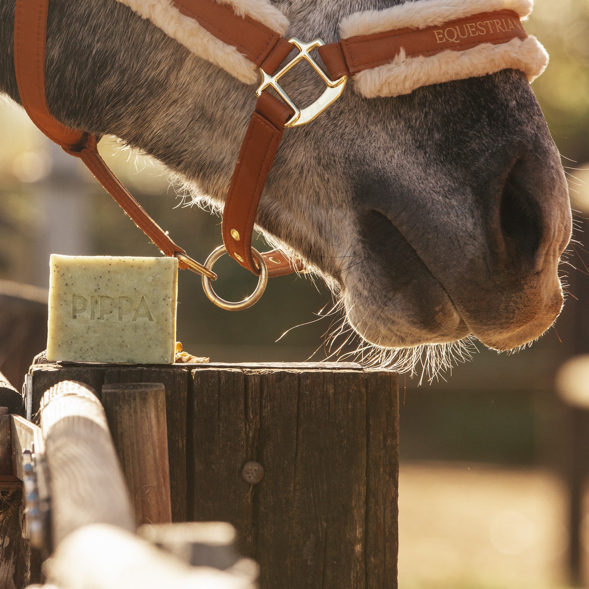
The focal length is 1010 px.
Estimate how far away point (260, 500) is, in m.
0.652
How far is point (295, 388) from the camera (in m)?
0.662
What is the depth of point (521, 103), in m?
0.700
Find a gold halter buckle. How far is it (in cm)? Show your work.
Pixel: (320, 102)
Edges: (291, 38), (313, 118)
Apparent size = √((313 − 291)² + (118 − 38)²) = 83 px
True size ≈ 5.9 cm
Depth = focal length × true size ÷ apparent size = 1010 × 5.9 ÷ 83 = 71.8 cm
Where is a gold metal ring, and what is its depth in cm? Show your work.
Pixel: (245, 300)
Edges: (202, 276), (265, 288)
Apparent size = √((265 − 202)² + (288 − 276)²) = 64 px
True size ≈ 4.8 cm
Depth = focal length × true size ÷ apparent size = 1010 × 4.8 ÷ 64 = 75.8 cm
